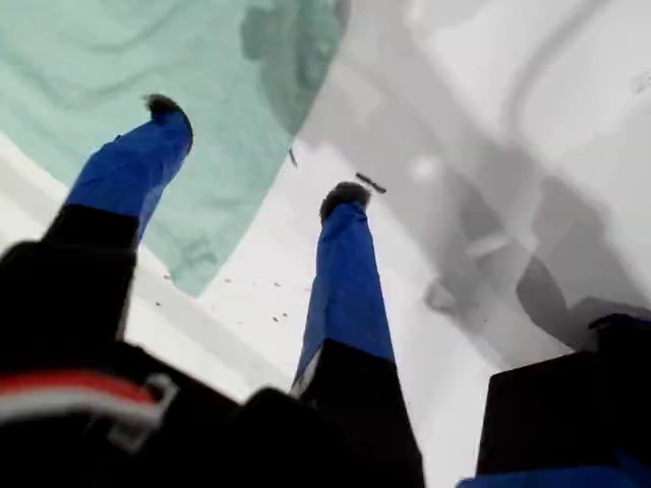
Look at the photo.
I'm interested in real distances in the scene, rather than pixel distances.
[request] Distance between the point at (168,77) and the point at (306,17) please
[reply] It comes to 9.2cm.
[request] Distance between the point at (317,193) and the point at (181,186) please
[reply] It comes to 9.5cm.
[request] Distance between the point at (188,99) and the point at (185,19) please
[reply] It comes to 4.1cm.
[request] which of the point at (362,179) and the point at (306,17) does the camera see from farther away
[reply] The point at (362,179), by depth.
[request] From this vantage point, how far off is the point at (317,193)?
[reply] Approximately 26.7cm.
[request] The point at (181,186) is how far from the camera?
[reply] Its depth is about 31.0cm.
[request] Work out how far the point at (168,77) is from the camera's viewpoint.
[reply] Maybe 26.7cm.
